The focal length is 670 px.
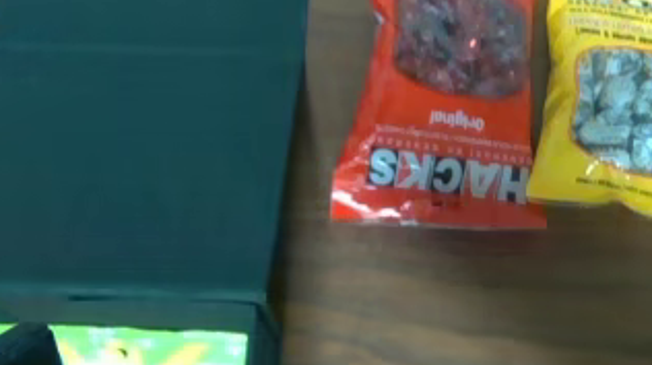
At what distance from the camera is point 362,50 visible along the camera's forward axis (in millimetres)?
409

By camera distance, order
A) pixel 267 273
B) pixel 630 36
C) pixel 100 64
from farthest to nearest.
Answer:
pixel 100 64
pixel 630 36
pixel 267 273

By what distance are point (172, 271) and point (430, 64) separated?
0.586 feet

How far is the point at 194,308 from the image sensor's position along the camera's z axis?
0.286 meters

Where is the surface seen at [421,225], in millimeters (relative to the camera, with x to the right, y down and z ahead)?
(52, 23, 361)

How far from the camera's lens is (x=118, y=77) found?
0.391m

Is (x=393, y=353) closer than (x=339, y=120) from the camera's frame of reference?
Yes

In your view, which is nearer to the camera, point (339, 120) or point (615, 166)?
point (615, 166)

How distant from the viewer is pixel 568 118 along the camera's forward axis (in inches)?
14.09

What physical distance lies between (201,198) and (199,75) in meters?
0.108

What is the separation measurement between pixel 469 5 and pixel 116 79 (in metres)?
0.209

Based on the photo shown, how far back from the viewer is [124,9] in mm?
424

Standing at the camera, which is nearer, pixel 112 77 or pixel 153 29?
pixel 112 77

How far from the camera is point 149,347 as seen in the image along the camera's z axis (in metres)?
0.328

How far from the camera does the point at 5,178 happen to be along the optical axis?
325 millimetres

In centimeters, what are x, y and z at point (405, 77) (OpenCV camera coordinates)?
(4.4, -5.8, 36.3)

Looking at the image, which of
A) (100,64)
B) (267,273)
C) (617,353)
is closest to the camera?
(267,273)

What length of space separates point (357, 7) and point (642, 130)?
187 mm

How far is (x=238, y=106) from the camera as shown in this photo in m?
0.369

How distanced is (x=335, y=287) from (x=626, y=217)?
16.6cm

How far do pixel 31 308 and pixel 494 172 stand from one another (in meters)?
0.231

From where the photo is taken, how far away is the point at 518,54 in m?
0.376

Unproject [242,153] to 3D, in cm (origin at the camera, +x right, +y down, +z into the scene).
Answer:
(-4.1, -1.5, 33.7)
